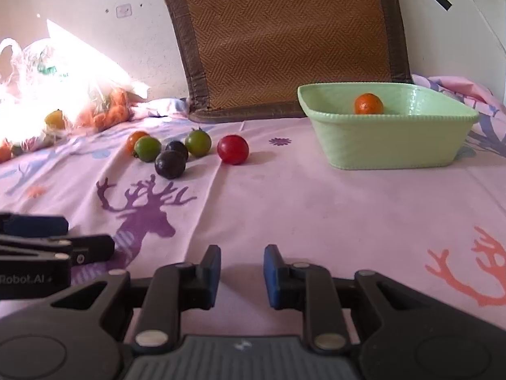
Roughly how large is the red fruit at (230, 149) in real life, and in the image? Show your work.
Real size ≈ 3.1 cm
Endpoints: (216, 149), (248, 149)
Apparent size = 248 - 216 = 32 px
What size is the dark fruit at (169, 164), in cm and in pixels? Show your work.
Real size ≈ 3.0 cm
Endpoints: (154, 164), (185, 164)
Apparent size = 185 - 154 = 31 px
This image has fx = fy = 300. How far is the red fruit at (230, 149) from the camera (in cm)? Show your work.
Depth = focal length × real size / apparent size = 300 × 3.1 / 32 = 29.1 cm
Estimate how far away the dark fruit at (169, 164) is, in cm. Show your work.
Depth = focal length × real size / apparent size = 300 × 3.0 / 31 = 29.0 cm
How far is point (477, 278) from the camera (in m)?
0.129
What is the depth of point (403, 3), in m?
0.398
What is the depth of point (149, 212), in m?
0.234
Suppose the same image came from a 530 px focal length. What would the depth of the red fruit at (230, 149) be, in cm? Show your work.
Depth = focal length × real size / apparent size = 530 × 3.1 / 32 = 51.3 cm
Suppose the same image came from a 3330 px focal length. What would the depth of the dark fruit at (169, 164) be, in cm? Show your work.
Depth = focal length × real size / apparent size = 3330 × 3.0 / 31 = 322.3 cm
